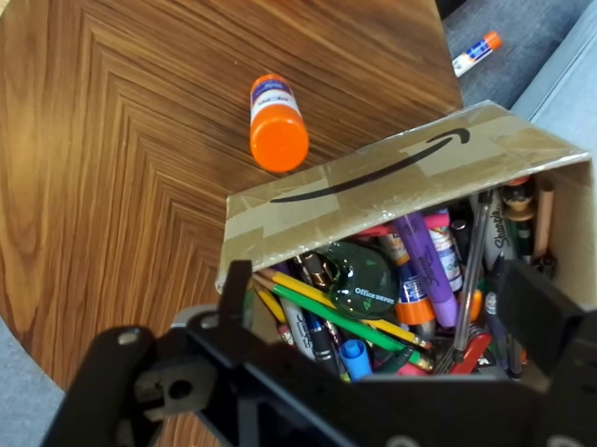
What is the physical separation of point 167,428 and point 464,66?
68.0cm

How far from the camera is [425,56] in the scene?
0.967ft

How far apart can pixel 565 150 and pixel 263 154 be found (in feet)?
0.483

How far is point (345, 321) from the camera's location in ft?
0.986

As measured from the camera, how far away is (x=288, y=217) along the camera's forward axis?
0.258 metres

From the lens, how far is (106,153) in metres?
0.305

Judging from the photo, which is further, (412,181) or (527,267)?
(412,181)

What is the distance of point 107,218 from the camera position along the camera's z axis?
1.076 feet

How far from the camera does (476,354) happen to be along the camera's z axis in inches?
12.66

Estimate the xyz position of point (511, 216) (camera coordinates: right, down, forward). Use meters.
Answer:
(0.134, -0.004, 0.290)

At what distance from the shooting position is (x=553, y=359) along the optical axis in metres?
0.130

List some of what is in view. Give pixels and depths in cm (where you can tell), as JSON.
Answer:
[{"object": "box", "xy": [387, 179], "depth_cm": 26.0}, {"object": "tape dispenser", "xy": [364, 280], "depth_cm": 28.6}, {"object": "clear-barrelled pen", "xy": [472, 272]}, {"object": "large glue stick", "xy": [278, 125], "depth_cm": 21.5}]

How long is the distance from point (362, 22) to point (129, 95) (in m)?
0.152

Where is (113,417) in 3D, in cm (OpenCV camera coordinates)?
(-3.4, 3.5, 8.2)

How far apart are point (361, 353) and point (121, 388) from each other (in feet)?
0.790

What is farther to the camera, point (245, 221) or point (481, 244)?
point (481, 244)

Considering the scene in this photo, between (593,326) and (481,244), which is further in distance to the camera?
(481,244)

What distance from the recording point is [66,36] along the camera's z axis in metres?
0.268
